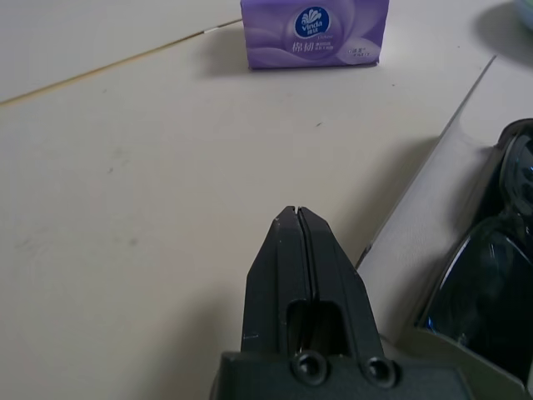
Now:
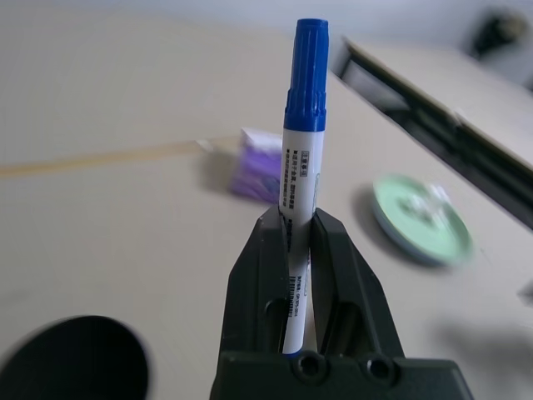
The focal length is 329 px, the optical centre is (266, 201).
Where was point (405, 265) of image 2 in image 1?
out of view
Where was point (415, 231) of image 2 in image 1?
out of view
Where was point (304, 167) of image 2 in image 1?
moved
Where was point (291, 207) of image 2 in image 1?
moved
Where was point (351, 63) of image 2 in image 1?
out of view
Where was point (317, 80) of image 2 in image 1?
moved
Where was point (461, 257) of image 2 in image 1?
out of view
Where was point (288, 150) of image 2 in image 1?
moved
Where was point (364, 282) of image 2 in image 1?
on the gripper
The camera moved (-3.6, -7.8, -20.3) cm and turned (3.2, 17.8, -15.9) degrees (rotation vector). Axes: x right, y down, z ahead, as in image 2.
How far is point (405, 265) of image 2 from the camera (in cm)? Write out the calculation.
Match in image 1: out of view, so can't triangulate
Depth by eye ≈ 47.2 cm
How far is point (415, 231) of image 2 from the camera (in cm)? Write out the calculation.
Match in image 1: out of view, so can't triangulate
Depth by eye ≈ 51.5 cm
